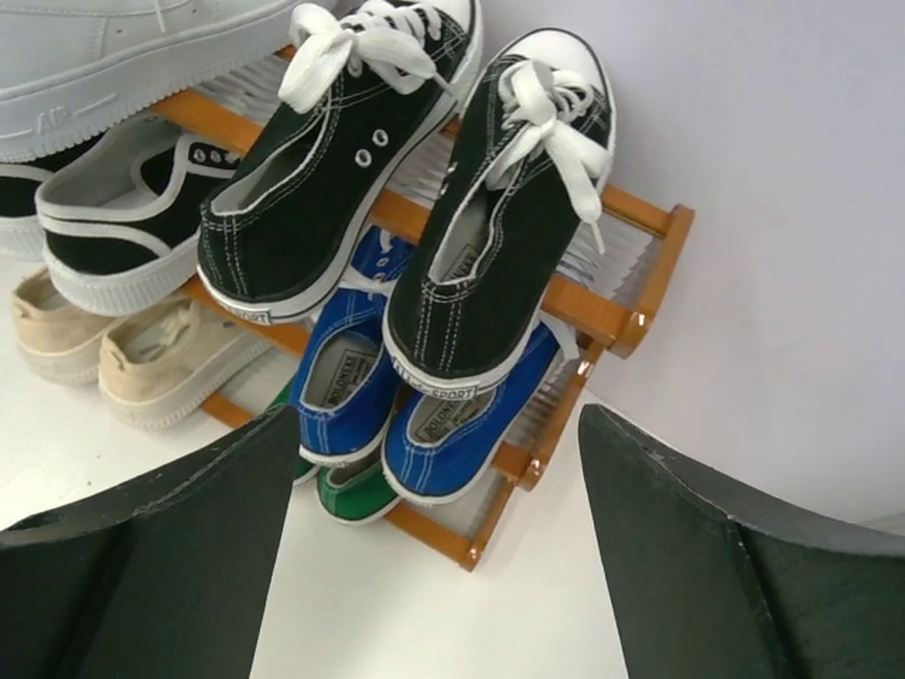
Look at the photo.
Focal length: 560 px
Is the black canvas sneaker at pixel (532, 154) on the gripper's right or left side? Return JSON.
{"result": "right"}
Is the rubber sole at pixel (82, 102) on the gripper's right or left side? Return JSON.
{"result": "left"}
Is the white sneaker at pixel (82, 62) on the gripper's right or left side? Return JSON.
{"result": "left"}
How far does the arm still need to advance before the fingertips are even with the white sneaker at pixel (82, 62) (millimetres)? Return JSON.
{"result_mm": 201}
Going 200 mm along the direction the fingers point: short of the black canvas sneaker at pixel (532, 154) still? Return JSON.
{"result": false}
